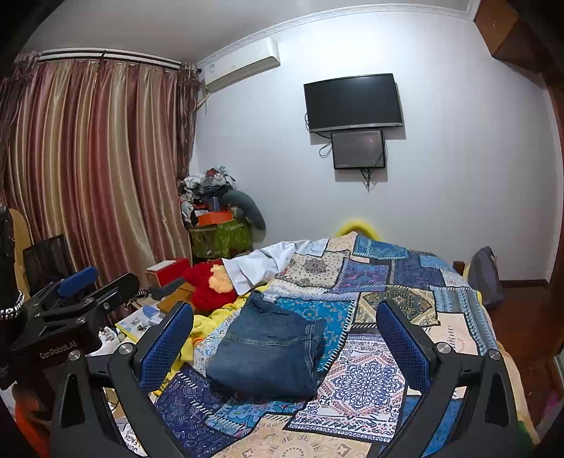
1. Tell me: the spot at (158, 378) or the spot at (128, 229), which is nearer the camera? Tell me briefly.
Closer: the spot at (158, 378)
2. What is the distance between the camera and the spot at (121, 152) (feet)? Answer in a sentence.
The spot at (121, 152) sits about 4.5 ft away.
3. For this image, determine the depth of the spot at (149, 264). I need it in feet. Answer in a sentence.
The spot at (149, 264) sits about 5.3 ft away.
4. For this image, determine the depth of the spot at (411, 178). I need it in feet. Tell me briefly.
Approximately 4.6 ft.
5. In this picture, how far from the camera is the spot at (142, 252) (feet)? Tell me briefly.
About 5.2 ft.
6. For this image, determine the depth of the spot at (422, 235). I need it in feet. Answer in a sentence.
That's 4.8 ft.
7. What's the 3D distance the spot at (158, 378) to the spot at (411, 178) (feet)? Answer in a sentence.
That's roughly 5.7 ft.
